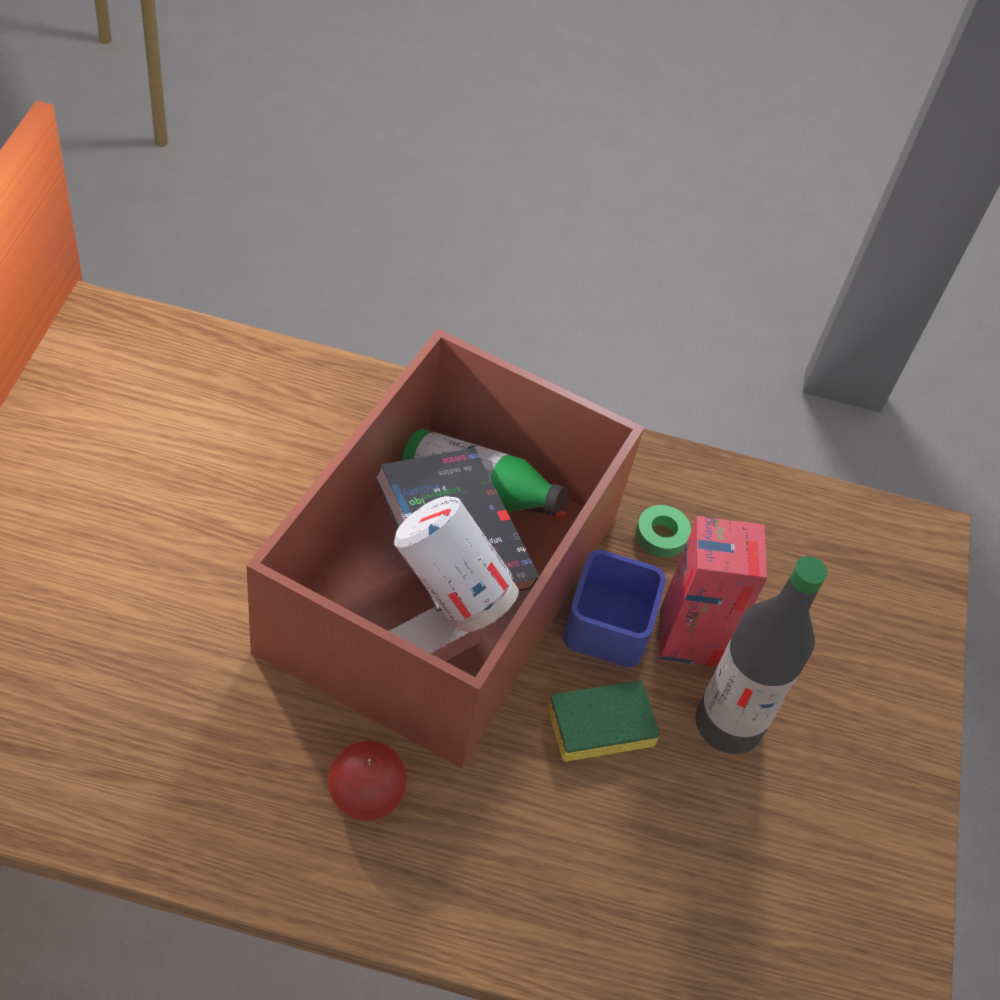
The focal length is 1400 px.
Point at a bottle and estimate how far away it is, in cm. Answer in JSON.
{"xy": [761, 663], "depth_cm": 135.5}
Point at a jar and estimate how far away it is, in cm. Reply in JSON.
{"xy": [457, 564], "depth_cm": 136.0}
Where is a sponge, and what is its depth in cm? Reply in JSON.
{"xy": [603, 720], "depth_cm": 147.5}
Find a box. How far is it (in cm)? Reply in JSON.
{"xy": [712, 589], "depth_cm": 144.0}
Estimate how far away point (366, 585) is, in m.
1.568
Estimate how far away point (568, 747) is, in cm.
145.2
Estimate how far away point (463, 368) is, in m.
1.596
